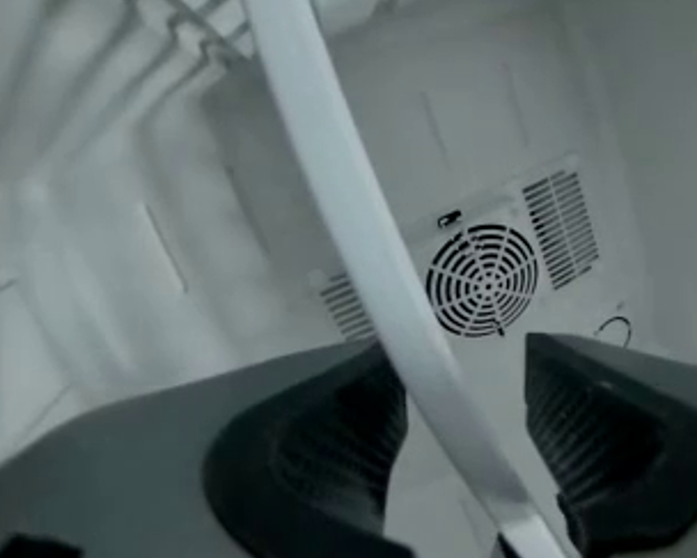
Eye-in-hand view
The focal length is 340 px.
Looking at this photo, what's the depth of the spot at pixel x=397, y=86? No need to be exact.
Looks like 20 cm.
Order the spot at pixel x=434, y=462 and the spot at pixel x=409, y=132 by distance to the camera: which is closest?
The spot at pixel x=409, y=132 is closer.
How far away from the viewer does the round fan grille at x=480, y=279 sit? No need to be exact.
About 24 cm.
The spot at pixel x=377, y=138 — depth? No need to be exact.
It's about 21 cm away.
